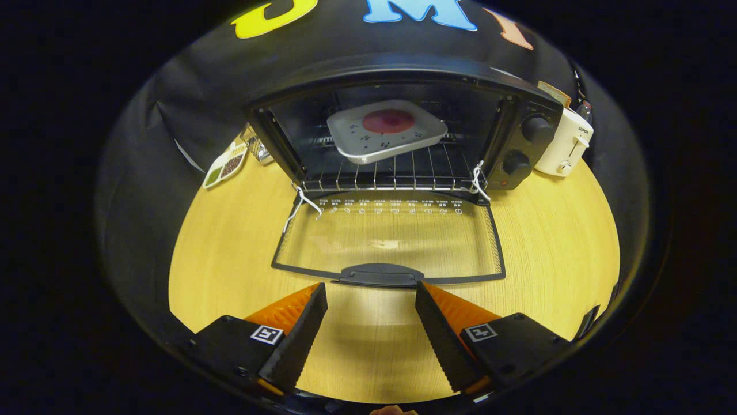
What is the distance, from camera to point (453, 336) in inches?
2.56

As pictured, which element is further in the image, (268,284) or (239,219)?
(239,219)

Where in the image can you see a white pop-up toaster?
(565, 145)

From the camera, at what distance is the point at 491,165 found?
187 mm

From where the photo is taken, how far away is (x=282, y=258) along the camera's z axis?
0.21 metres

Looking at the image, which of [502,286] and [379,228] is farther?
[379,228]

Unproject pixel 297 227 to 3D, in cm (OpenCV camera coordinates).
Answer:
(-10.6, 2.7, 24.1)

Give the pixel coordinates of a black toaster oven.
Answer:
[521,124]

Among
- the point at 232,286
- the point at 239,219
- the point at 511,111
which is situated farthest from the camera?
the point at 239,219

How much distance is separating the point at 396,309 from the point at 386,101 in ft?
1.24

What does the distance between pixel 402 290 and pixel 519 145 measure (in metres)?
0.22

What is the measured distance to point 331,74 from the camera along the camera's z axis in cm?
10.8

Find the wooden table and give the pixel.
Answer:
[553, 242]

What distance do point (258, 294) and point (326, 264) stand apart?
10.9cm

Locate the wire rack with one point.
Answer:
(397, 173)

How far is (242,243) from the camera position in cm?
23.0

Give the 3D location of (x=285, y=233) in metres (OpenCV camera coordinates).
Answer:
(-0.123, 0.037, 0.236)

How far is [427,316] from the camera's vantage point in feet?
0.35

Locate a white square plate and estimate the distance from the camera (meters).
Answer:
(387, 134), 0.240 meters

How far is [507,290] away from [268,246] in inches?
11.93

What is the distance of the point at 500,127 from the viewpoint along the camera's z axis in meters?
0.14

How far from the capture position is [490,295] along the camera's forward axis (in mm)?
141
